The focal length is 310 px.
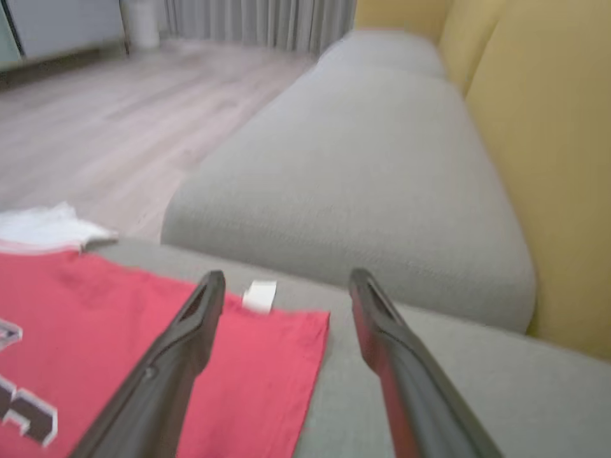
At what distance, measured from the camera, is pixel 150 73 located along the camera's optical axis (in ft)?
7.277

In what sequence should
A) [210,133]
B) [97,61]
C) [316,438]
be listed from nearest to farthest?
[316,438] < [210,133] < [97,61]

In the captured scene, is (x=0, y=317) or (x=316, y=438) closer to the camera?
(x=316, y=438)

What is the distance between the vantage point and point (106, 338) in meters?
0.225

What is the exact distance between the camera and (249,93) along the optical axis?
203.1 cm

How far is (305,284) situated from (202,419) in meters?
0.171

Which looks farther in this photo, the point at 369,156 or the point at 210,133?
the point at 210,133

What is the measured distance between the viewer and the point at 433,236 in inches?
17.03

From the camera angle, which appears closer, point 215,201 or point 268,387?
point 268,387

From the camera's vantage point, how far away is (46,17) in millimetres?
1788

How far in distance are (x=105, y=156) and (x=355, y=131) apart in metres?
1.070

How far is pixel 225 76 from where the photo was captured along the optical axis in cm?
230.0

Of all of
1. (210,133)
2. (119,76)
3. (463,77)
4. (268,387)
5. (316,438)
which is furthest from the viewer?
(119,76)

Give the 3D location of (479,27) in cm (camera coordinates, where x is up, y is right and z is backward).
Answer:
(73.4, 63.3, -122.0)

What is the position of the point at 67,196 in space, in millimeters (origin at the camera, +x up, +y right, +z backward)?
(110, -792, -989)

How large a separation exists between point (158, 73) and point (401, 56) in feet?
5.572

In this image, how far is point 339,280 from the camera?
424 millimetres

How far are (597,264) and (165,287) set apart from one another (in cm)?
48.4

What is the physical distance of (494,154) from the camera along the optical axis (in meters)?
0.776

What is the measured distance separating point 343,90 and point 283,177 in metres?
0.503

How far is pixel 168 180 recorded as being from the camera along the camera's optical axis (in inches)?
44.20

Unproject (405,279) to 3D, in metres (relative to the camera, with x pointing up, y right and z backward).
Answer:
(-0.066, 0.128, -0.411)

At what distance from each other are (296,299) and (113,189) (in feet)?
3.324
